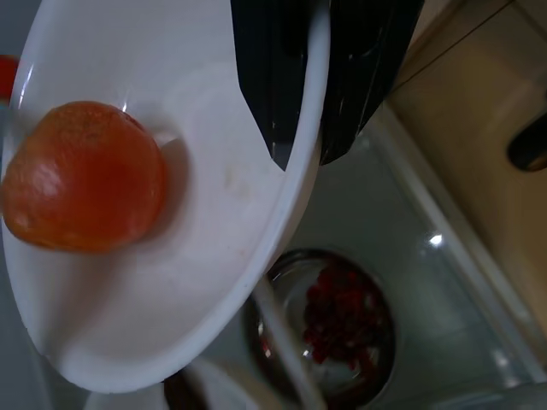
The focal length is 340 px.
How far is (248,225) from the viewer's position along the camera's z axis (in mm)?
120

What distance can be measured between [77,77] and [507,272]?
693 millimetres

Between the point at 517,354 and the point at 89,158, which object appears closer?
the point at 89,158

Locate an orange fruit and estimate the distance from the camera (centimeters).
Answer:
(82, 177), 12.2 centimeters

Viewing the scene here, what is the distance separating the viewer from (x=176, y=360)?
86 millimetres

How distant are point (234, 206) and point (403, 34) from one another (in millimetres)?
83

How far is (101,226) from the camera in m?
0.13

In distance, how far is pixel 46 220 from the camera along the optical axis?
0.398 ft

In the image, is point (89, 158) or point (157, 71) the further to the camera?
point (157, 71)

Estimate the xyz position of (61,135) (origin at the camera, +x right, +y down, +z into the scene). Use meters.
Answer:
(-0.078, -0.028, 0.124)

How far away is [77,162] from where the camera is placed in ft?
0.40

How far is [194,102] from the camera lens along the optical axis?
14.9 cm

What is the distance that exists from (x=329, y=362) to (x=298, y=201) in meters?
0.43

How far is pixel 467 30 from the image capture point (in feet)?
2.04

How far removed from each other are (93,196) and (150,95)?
6.4 cm

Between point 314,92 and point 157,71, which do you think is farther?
point 157,71

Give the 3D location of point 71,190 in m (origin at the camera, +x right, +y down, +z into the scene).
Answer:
(-0.073, -0.007, 0.121)

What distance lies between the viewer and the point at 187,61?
0.489 feet
